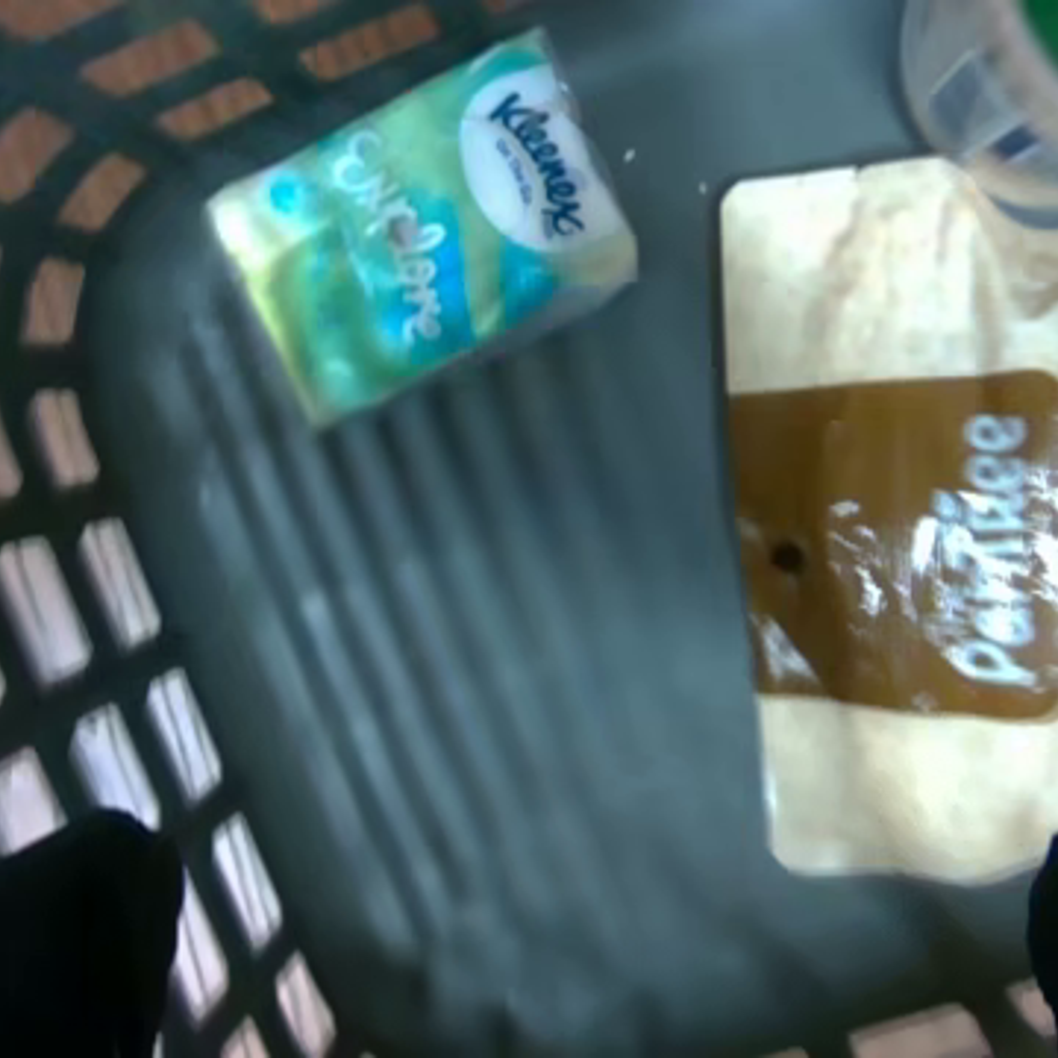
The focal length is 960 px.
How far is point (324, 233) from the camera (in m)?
0.185
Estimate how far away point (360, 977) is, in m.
0.227
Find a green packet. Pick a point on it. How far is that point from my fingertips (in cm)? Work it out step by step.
Where the fingertips would meet: at (593, 869), depth ~ 9.5 cm
Green packet: at (427, 239), depth ~ 18.2 cm
Ahead = object depth - fingertip depth = 18.2 - 9.5 = 8.7 cm
Right of the fingertips ~ -3.3 cm
Down from the fingertips ~ -9.0 cm
Straight-line distance = sqrt(ahead**2 + right**2 + down**2) = sqrt(8.7**2 + (-3.3)**2 + (-9.0)**2) = 12.9 cm
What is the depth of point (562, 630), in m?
0.222
